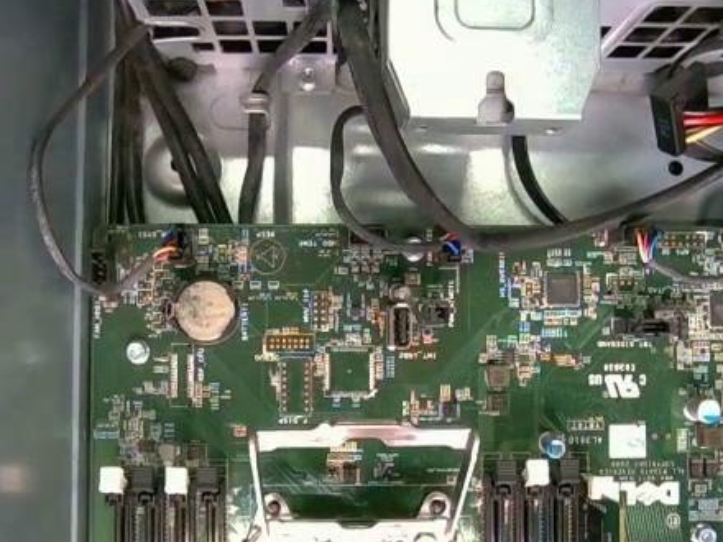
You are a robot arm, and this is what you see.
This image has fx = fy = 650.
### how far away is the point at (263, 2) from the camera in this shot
20.3 centimetres

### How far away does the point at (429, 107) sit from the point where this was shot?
14.8 centimetres

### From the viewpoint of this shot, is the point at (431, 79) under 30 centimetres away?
yes

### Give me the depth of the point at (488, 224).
24.3 centimetres

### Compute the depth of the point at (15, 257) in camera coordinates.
17.3 centimetres

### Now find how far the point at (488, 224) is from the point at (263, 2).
10.8 centimetres

